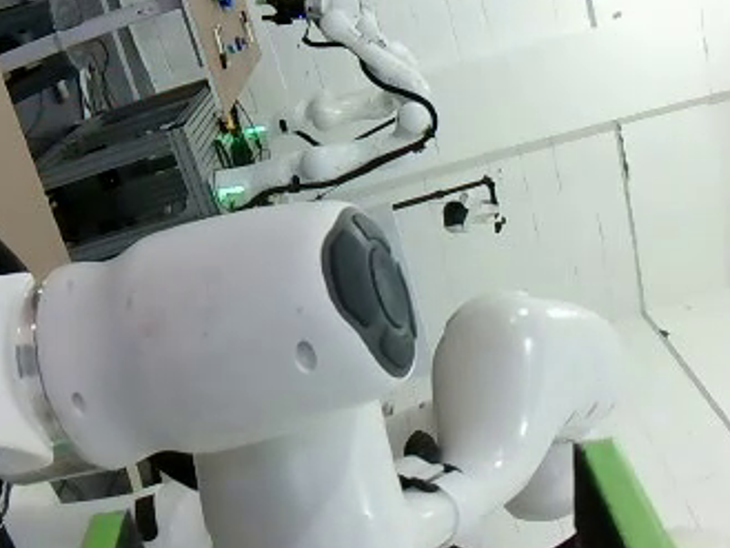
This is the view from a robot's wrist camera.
Give me the range from the camera to the spot at (657, 458). 3.45 m
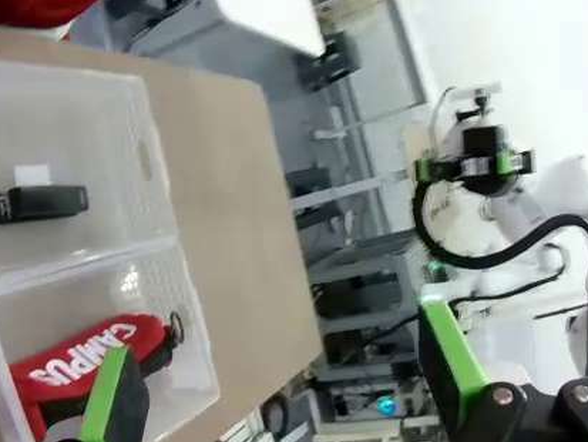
Give me the range from the camera to the spot at (484, 0). 3.48 m
